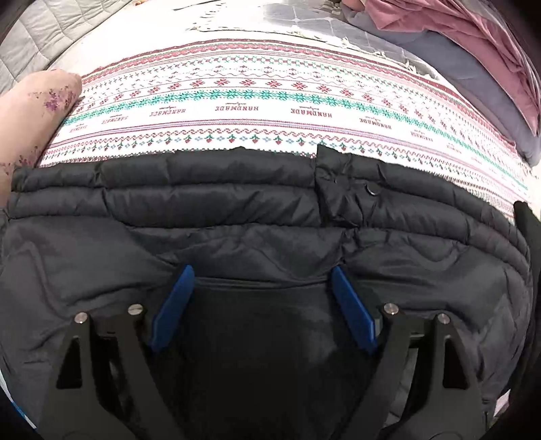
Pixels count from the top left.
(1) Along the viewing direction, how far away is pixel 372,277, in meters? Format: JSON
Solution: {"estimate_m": 0.106}
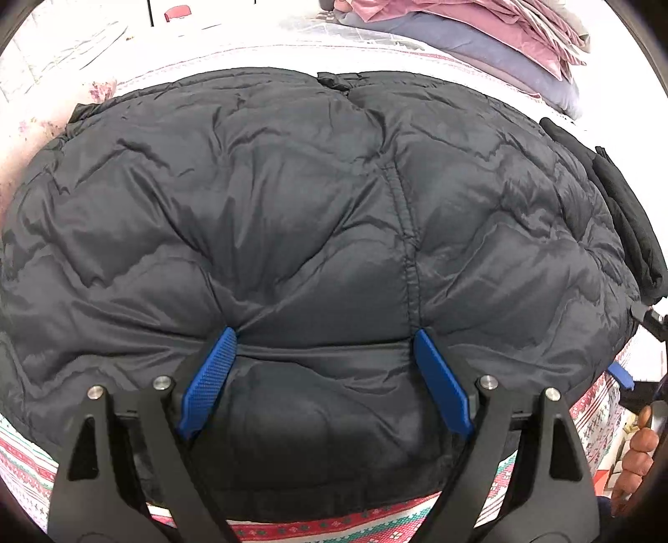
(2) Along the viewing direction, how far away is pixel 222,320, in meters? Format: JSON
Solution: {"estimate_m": 0.109}
